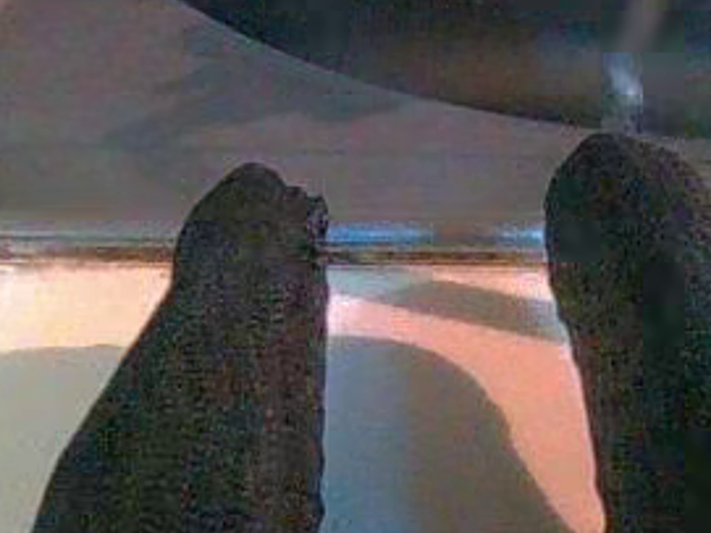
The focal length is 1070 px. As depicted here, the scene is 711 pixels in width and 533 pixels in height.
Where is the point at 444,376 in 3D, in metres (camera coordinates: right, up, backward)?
(0.010, -0.013, -0.124)

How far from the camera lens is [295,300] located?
8.3 cm

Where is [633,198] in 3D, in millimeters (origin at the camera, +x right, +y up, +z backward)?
(23, 6, -87)

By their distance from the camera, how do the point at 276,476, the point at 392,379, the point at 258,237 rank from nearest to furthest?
the point at 276,476 < the point at 258,237 < the point at 392,379

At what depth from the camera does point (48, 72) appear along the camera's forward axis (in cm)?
17.1

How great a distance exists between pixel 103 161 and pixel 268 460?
3.62 inches

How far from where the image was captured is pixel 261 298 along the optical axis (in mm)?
80

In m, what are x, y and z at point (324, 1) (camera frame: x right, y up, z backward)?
(-0.014, 0.118, -0.461)

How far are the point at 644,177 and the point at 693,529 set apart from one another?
32 mm

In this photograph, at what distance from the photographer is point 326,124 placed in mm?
158

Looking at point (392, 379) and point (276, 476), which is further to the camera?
point (392, 379)

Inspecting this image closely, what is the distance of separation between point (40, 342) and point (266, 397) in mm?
62

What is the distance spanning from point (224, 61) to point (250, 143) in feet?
0.088

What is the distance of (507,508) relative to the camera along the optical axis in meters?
0.111

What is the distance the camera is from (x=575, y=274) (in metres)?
0.092

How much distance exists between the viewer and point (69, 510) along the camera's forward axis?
65 millimetres

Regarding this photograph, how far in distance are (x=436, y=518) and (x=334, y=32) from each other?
386mm

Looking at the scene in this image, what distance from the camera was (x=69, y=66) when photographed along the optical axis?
173 mm

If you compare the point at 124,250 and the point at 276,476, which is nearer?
the point at 276,476

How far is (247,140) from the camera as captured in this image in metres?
0.155

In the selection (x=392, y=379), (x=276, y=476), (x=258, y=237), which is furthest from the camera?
(x=392, y=379)

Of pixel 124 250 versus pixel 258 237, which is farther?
pixel 124 250
